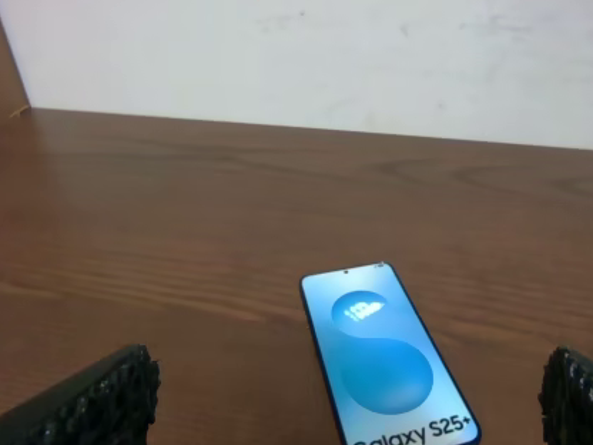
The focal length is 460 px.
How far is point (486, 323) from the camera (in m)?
0.332
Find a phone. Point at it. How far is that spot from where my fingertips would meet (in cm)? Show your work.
Where the fingertips would meet: at (349, 371), depth: about 9.5 cm
Phone: at (405, 421), depth: about 25.5 cm
Ahead = object depth - fingertip depth = 25.5 - 9.5 = 16.0 cm
Right of the fingertips: about 2.9 cm
Down from the fingertips: about 8.5 cm
Distance = sqrt(ahead^2 + right^2 + down^2) = sqrt(16.0^2 + 2.9^2 + 8.5^2) = 18.3 cm
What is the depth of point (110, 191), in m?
0.471
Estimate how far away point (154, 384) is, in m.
0.096
